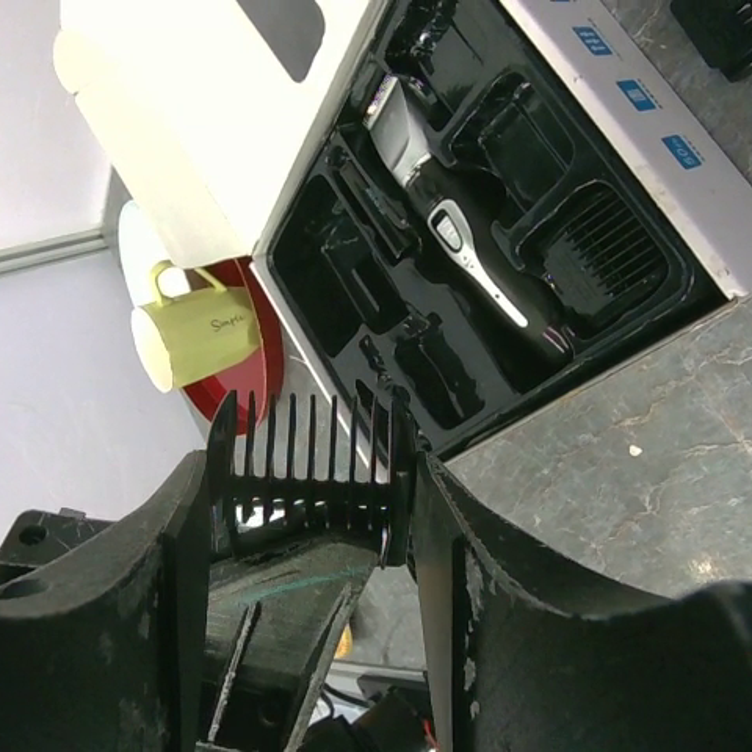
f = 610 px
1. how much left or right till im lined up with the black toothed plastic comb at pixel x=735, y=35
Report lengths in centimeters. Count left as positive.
-15.4
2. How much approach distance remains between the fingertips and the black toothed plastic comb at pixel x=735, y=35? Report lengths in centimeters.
16.0
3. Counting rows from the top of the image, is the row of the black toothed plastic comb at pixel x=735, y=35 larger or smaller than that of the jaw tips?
smaller
